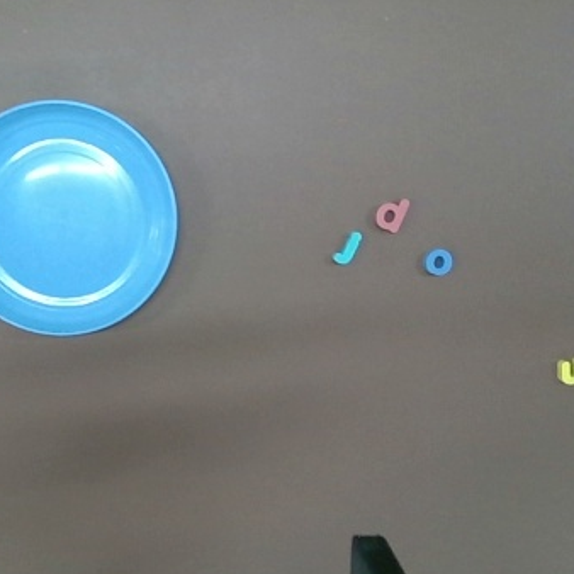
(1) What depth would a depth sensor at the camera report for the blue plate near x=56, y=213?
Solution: approximately 57.2 cm
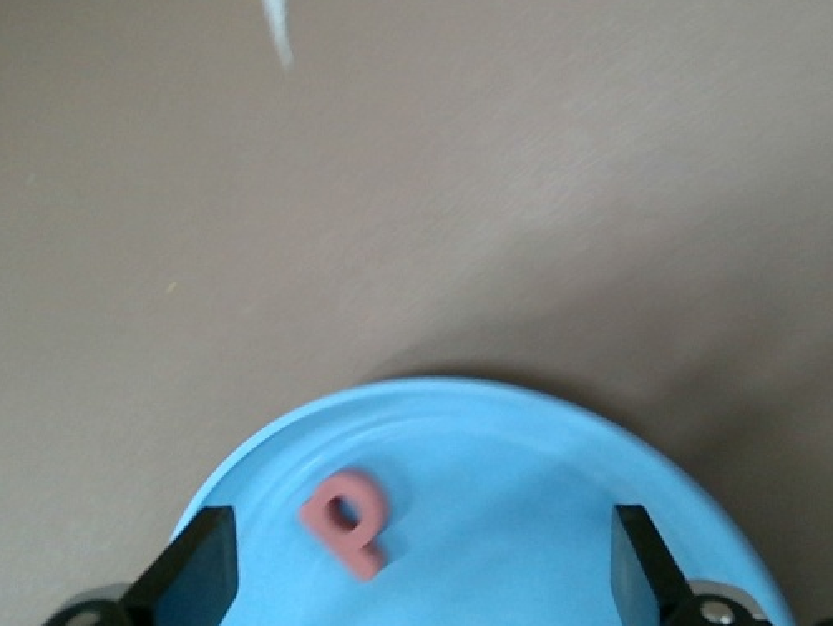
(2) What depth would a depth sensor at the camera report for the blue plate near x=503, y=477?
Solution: approximately 19.4 cm
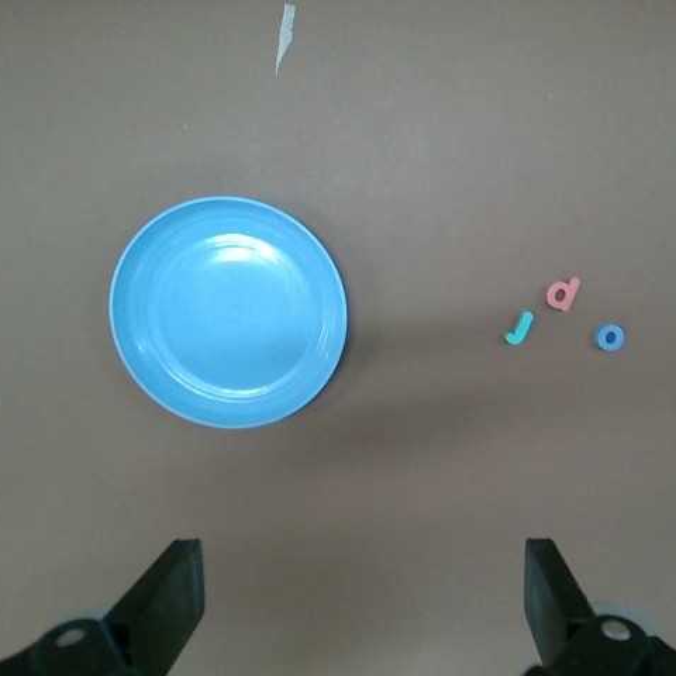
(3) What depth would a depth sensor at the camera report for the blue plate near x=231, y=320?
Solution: approximately 47.9 cm
